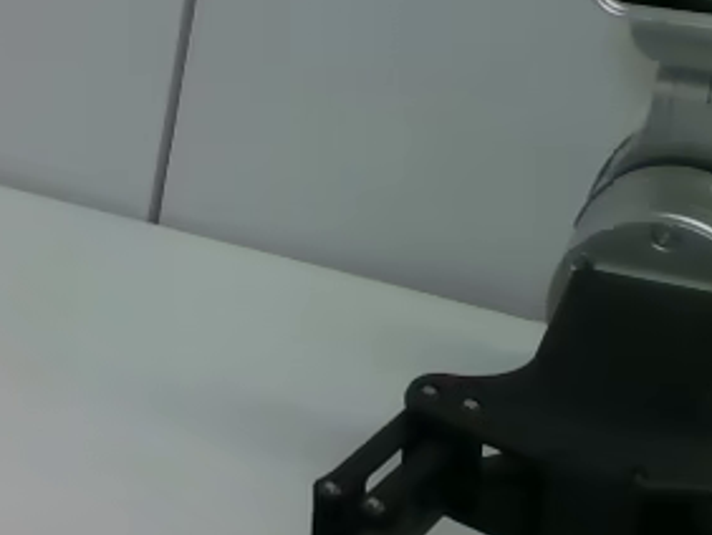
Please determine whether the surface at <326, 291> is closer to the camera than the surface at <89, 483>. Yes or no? No.
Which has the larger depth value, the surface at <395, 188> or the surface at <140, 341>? surface at <395, 188>
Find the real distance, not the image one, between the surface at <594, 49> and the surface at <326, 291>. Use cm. 19.5
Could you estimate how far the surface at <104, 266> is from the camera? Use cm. 80.8
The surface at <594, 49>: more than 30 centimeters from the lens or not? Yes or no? Yes.
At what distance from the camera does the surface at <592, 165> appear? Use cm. 85.0
